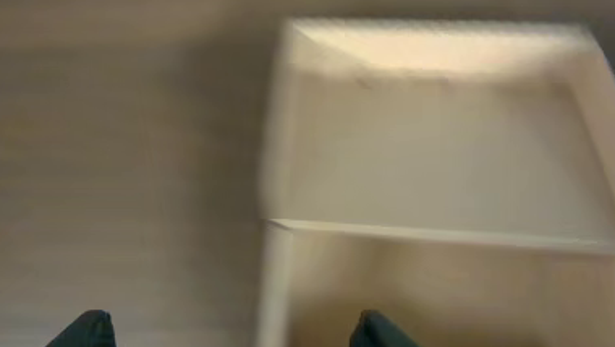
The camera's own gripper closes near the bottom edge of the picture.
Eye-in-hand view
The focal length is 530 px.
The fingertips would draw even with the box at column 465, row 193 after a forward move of 19.6cm.
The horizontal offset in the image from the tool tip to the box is 13.2cm right.
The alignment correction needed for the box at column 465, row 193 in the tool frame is 13.2cm right and 8.8cm down.
